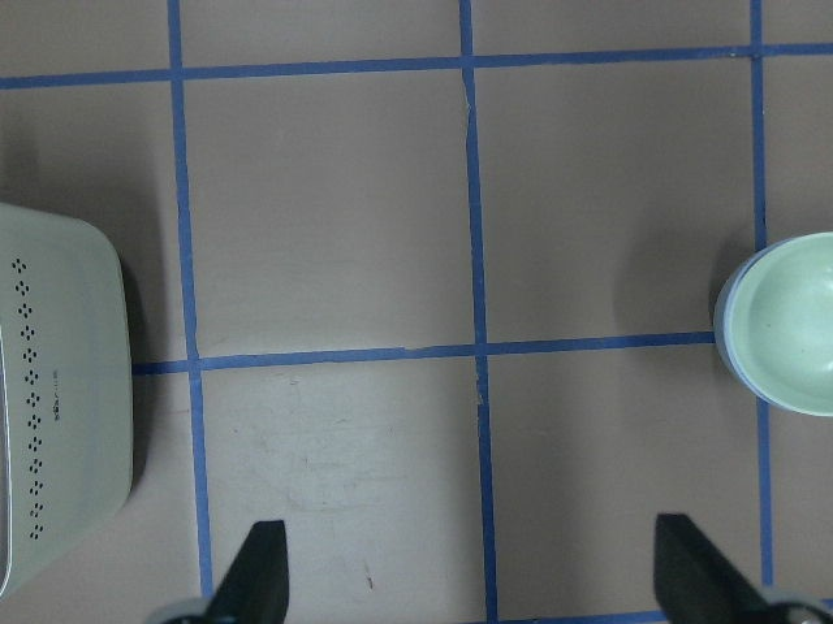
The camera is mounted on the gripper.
* **EE-frame vertical error the green bowl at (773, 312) (mm):** up by 22
* **sideways alignment to the green bowl (mm):** right by 282
